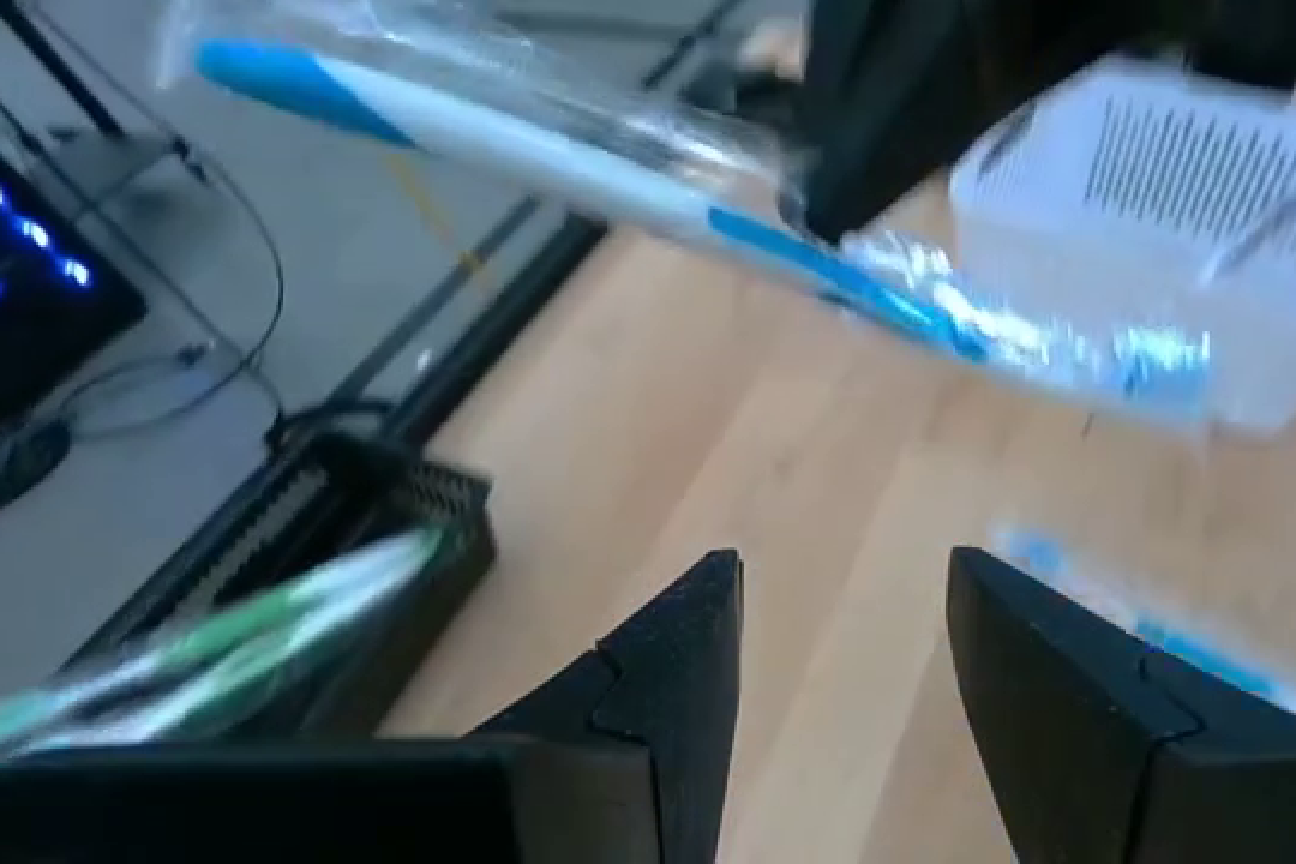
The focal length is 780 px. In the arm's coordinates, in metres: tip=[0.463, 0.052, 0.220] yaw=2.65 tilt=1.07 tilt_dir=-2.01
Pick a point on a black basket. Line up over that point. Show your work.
Black basket: pixel (346, 490)
Spot straight below the gripper: below the picture
Gap right in the picture ≈ -0.245 m
Gap up in the picture ≈ 0.183 m
Picture right, in the arm's axes = (cos(yaw), sin(yaw)) = (cos(2.65), sin(2.65)) = (-0.882, 0.472)
Picture up, in the arm's axes = (-sin(yaw), cos(yaw)) = (-0.472, -0.882)
Move = gap right × picture right + gap up × picture up = -0.245 × (-0.882, 0.472) + 0.183 × (-0.472, -0.882) = (0.130, -0.277) m
Target = tip + move = (0.463, 0.052) + (0.130, -0.277) = (0.593, -0.225) m
Length of the move = √(0.130² + (-0.277)²) = 0.306 m
Already lined up (within 0.02 m)? 0.306 ≥ 0.02, so no
